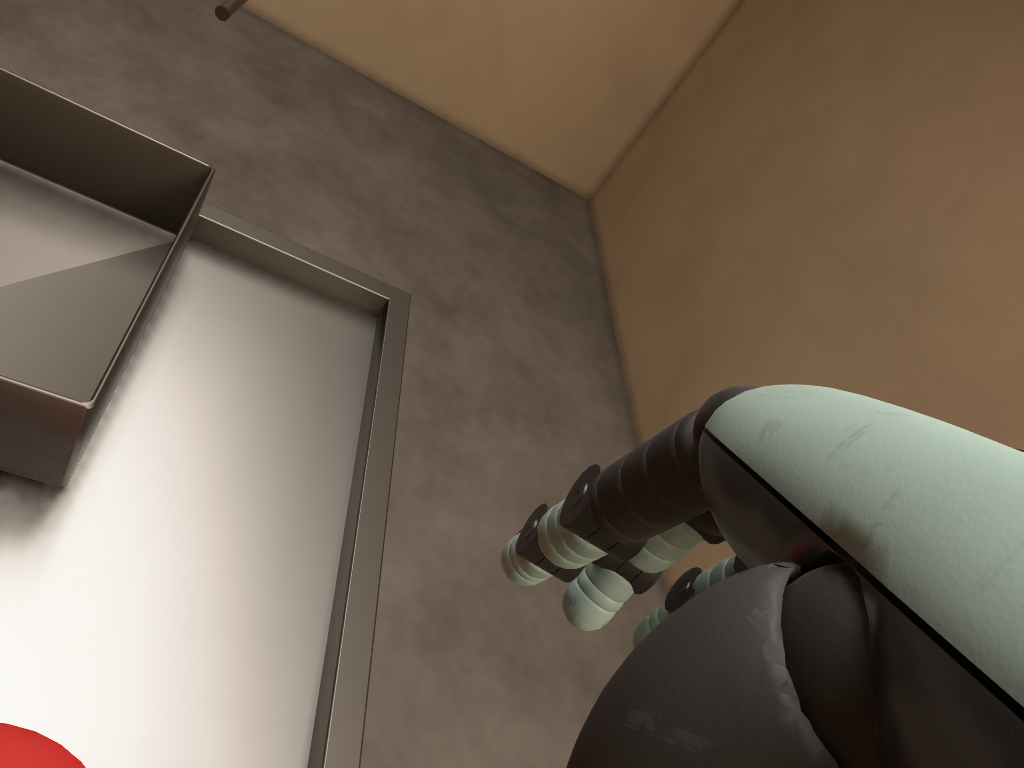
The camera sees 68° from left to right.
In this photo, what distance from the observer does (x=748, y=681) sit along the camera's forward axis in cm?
7.0

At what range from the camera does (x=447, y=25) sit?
3006 millimetres

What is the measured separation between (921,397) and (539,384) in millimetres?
1105

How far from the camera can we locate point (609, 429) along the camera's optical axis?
2.436m

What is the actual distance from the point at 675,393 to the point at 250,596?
6.504 ft

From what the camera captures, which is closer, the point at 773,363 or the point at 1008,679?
the point at 1008,679

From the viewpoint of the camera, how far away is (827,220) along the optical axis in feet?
6.775

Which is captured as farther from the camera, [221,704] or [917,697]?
[221,704]

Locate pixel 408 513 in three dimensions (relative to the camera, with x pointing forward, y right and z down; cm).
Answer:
(176.7, -24.1, 30.2)

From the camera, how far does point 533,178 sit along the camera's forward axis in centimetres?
338.3

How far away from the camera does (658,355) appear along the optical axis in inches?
100.43

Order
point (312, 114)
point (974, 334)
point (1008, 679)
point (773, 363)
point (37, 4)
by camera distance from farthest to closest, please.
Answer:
point (312, 114)
point (37, 4)
point (773, 363)
point (974, 334)
point (1008, 679)

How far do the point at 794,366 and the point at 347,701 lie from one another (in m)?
1.718

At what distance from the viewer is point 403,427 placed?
1939 millimetres

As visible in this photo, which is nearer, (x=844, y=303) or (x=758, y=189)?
(x=844, y=303)

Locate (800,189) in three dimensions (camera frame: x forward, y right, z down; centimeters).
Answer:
(221.6, 84.3, -56.8)

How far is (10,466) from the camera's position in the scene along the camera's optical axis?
0.493 m

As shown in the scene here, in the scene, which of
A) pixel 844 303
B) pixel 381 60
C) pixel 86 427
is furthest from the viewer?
pixel 381 60

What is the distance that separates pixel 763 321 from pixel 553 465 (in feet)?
2.363

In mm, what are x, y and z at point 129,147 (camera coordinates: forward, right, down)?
(655, -330, -204)

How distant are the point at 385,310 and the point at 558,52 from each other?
2660 mm

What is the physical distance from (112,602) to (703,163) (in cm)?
264.4

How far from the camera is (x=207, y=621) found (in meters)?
0.506
